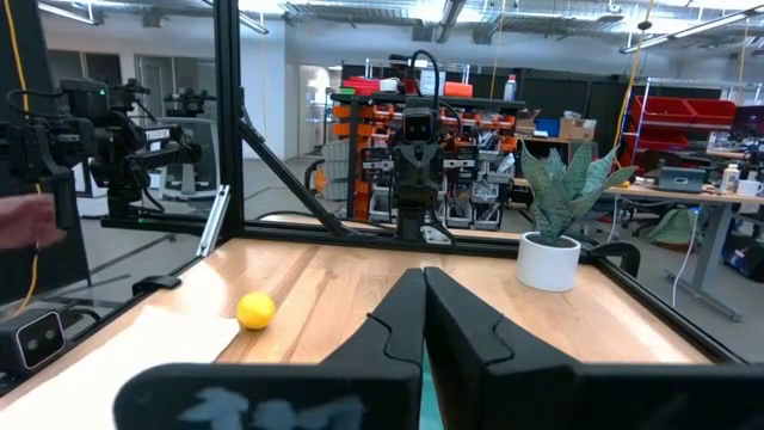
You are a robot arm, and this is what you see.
Q1. Should a person facing the camera turn right to look at the lemon?
Options: no | yes
A1. yes

Q2. If the lemon is the target, is a leftward correction in the camera view the wrong move?
Options: no | yes
A2. no

